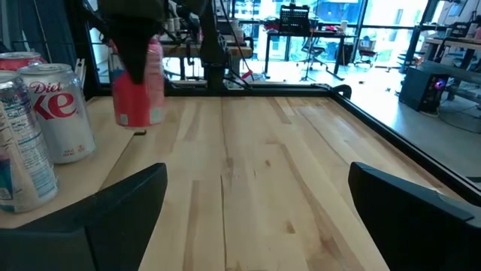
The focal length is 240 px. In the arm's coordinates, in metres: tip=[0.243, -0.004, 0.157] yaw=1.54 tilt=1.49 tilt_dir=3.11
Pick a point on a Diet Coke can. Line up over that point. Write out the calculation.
Diet Coke can: at (52, 82)
Spot straight below the gripper: below the image
Offset right in the image ≈ -0.235 m
Offset up in the image ≈ 0.199 m
Image right, in the arm's axes = (cos(yaw), sin(yaw)) = (cos(1.54), sin(1.54)) = (0.031, 1.000)
Image up, in the arm's axes = (-sin(yaw), cos(yaw)) = (-1.000, 0.031)
Move = offset right × image right + offset up × image up = -0.235 × (0.031, 1.000) + 0.199 × (-1.000, 0.031) = (-0.206, -0.229) m
Goal = tip + move = (0.243, -0.004) + (-0.206, -0.229) = (0.037, -0.233) m
Length of the move = √((-0.206)² + (-0.229)²) = 0.308 m
Lined up before moving (within 0.02 m)? 0.308 ≥ 0.02, so no
